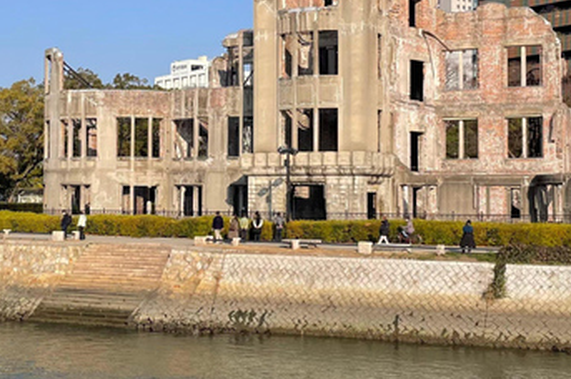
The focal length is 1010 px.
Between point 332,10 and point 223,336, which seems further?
point 332,10

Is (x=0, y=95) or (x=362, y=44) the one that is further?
(x=0, y=95)

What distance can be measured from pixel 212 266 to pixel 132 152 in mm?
27491

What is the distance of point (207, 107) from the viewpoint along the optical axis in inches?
2647

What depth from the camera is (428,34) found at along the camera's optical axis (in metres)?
65.2

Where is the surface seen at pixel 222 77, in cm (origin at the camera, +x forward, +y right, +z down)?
(7414, -464, -829)

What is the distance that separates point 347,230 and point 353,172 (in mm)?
7329

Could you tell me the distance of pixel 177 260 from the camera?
143ft

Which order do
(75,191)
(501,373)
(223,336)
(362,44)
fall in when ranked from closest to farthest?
(501,373)
(223,336)
(362,44)
(75,191)

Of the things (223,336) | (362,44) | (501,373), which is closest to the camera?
(501,373)

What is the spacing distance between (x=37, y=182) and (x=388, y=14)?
3415 cm

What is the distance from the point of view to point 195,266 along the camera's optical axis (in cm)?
4299

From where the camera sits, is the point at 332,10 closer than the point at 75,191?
Yes

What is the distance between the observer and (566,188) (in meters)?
59.5

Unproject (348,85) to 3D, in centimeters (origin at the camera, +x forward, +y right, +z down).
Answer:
(5556, 351, -578)

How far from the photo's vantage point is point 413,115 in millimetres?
62927

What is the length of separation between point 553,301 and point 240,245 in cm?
1486

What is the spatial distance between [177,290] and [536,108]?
2969 centimetres

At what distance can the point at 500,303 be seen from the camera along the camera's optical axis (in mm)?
37598

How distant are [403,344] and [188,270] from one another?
33.2 feet

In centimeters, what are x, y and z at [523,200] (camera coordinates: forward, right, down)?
(6165, 1468, 66)

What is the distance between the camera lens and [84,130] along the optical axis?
69052 millimetres

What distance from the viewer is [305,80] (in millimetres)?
56550
